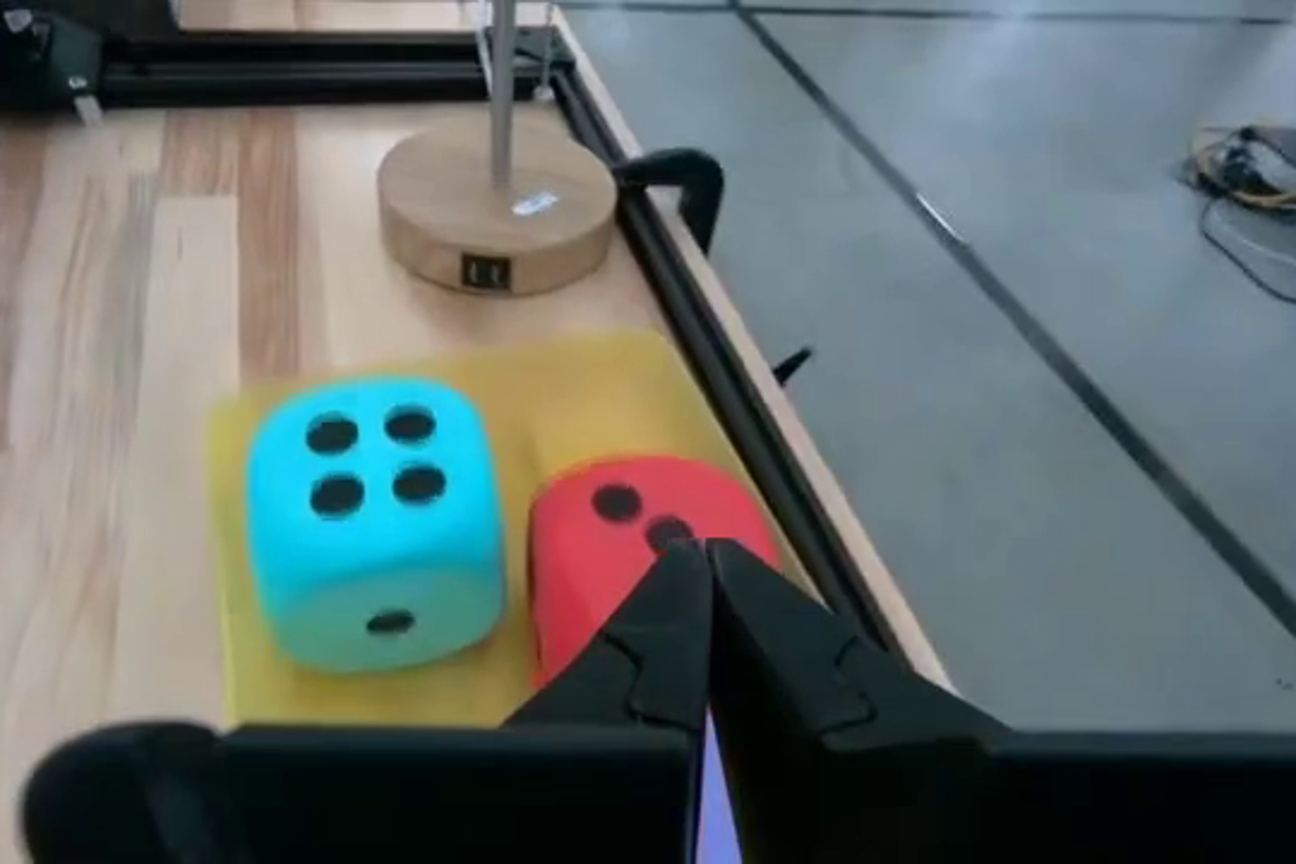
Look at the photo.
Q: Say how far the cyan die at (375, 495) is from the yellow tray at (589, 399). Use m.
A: 0.167 meters.
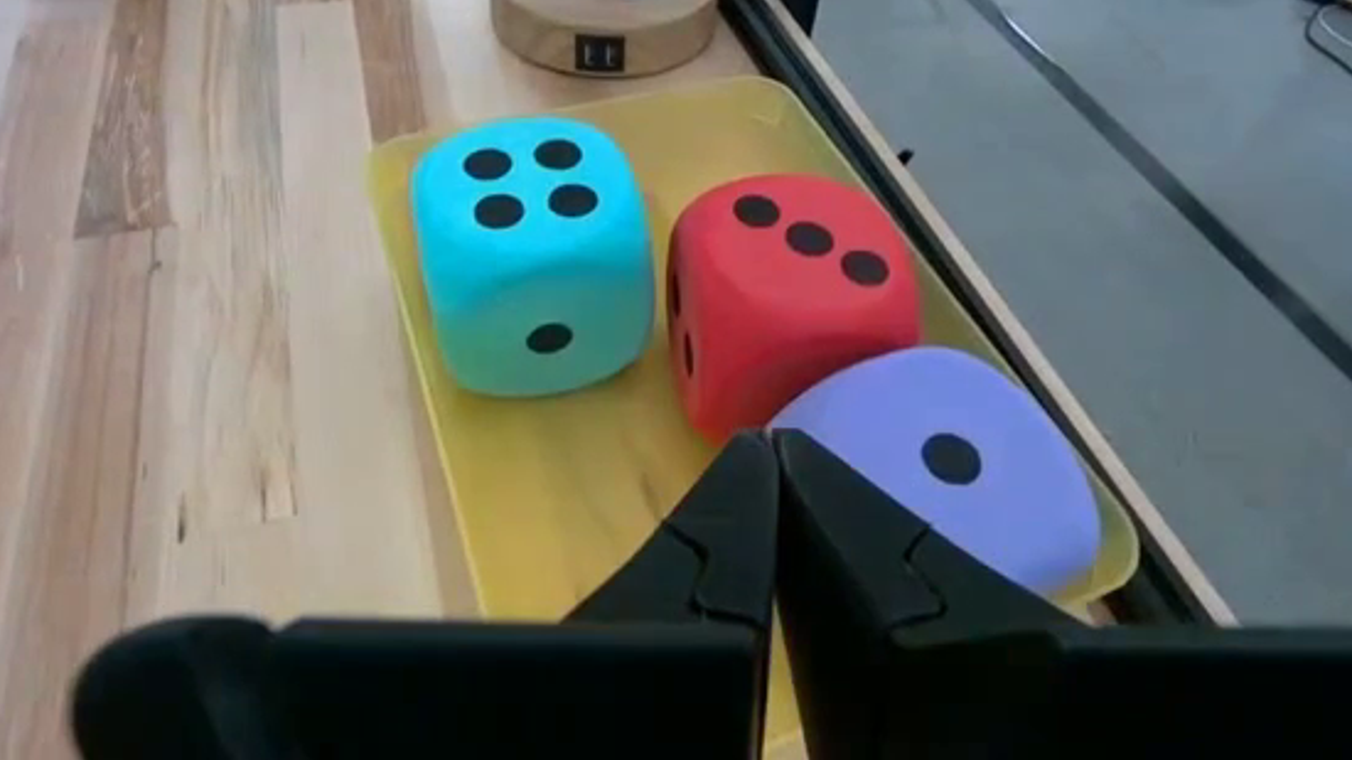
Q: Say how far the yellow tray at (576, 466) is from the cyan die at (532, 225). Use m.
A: 0.095 meters.
